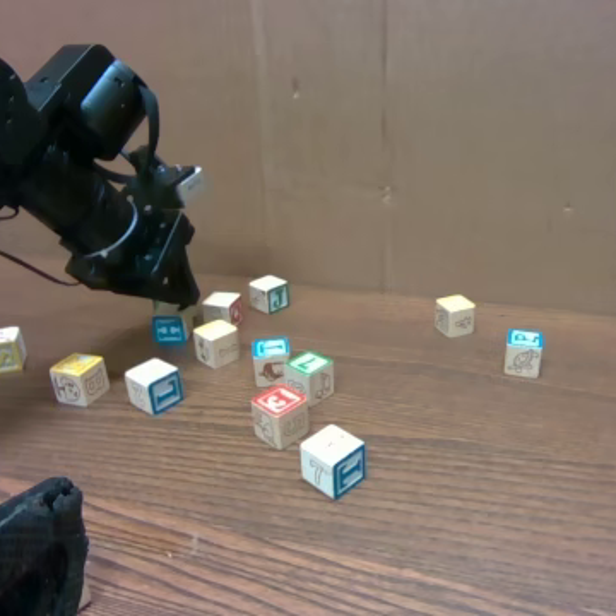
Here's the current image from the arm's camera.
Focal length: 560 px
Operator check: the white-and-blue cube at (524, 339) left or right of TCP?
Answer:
right
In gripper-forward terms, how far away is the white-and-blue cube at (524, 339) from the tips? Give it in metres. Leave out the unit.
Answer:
0.352
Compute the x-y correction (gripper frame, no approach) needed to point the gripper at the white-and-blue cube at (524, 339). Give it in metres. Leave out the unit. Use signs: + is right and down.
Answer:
(0.127, 0.154)
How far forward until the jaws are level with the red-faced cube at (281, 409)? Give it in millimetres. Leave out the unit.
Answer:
254
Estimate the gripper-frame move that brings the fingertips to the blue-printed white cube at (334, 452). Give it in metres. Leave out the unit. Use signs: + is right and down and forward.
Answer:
(-0.026, 0.159, 0.208)
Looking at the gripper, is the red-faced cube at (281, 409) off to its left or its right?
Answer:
left
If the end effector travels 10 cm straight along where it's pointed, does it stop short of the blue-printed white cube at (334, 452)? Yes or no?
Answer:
yes
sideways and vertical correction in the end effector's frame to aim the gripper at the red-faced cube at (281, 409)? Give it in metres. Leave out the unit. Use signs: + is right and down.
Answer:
(-0.067, 0.158)
